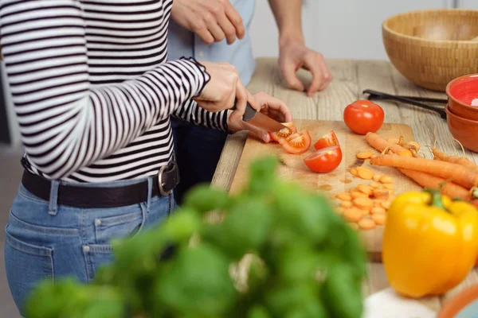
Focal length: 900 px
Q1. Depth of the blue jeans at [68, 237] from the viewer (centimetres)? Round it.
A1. 143

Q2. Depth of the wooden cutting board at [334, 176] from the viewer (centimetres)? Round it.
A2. 151

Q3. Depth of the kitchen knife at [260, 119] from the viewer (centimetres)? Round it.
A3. 165

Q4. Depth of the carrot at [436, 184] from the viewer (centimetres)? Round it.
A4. 144

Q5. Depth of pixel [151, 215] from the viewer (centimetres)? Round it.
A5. 150

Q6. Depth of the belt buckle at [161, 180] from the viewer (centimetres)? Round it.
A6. 148

